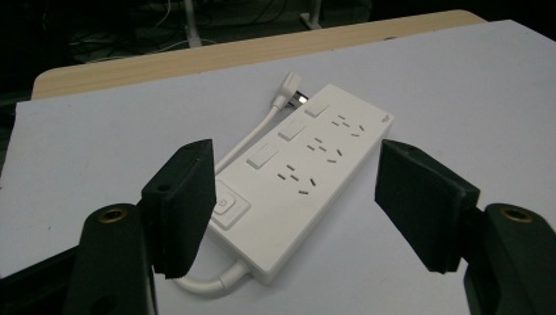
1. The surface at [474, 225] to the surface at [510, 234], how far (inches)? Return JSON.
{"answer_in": 0.4}
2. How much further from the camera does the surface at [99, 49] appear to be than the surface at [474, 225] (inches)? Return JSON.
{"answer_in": 54.0}
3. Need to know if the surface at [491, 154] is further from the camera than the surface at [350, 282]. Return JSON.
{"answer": true}
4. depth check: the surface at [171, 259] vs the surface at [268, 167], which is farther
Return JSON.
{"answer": "surface at [268, 167]"}
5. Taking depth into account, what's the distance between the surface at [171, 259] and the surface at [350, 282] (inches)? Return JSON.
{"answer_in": 6.9}
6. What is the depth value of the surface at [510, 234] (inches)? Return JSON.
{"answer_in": 2.4}
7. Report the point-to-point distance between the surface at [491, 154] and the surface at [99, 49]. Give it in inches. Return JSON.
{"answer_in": 67.3}
